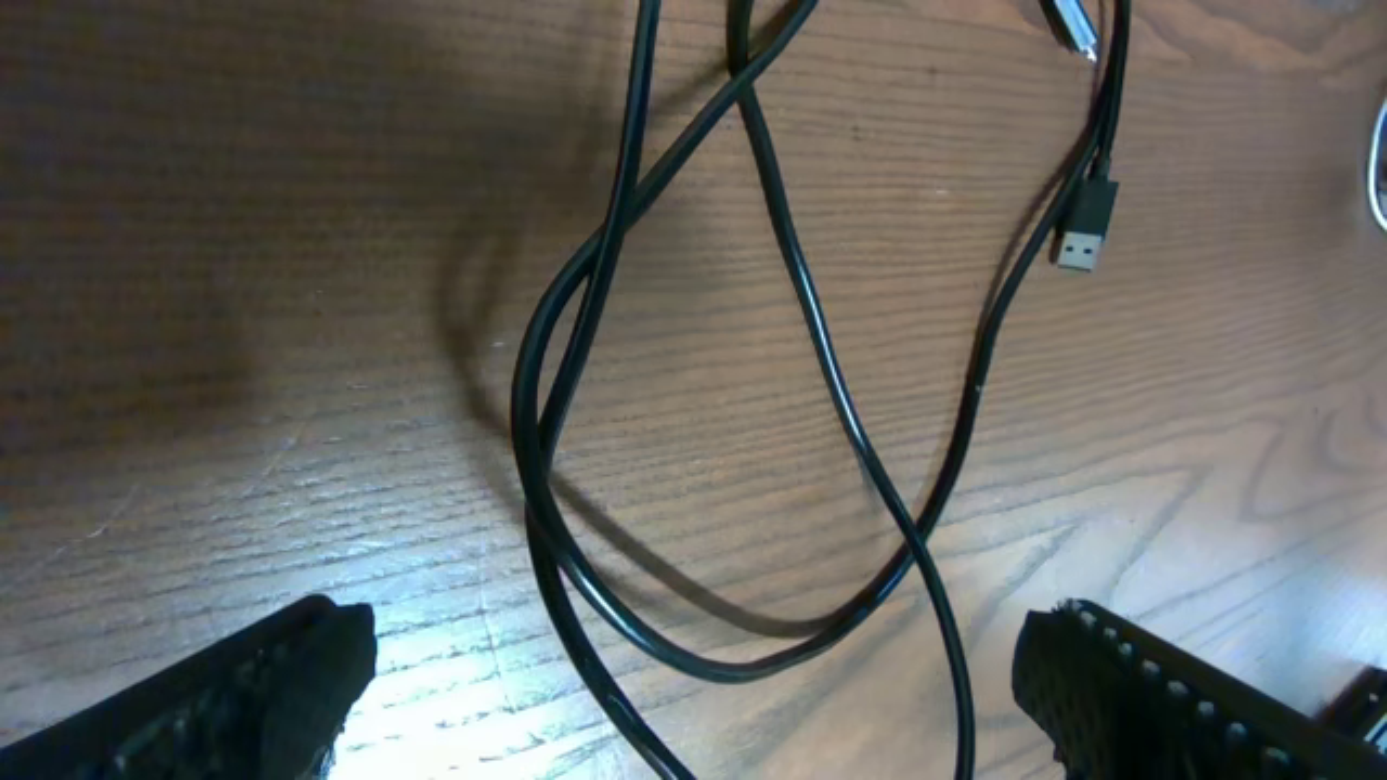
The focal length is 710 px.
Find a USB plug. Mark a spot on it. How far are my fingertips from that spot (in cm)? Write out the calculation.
Where the fingertips would meet: at (691, 640), depth ≈ 9.5 cm
USB plug: at (1086, 219), depth ≈ 24.9 cm
Forward = object depth - fingertip depth = 24.9 - 9.5 = 15.4 cm
Right of the fingertips ≈ 13.9 cm
Down from the fingertips ≈ -9.5 cm
Straight-line distance = sqrt(forward^2 + right^2 + down^2) = sqrt(15.4^2 + 13.9^2 + (-9.5)^2) = 22.8 cm
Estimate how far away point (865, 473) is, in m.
0.211
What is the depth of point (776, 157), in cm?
18.4
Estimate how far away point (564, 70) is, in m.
0.151
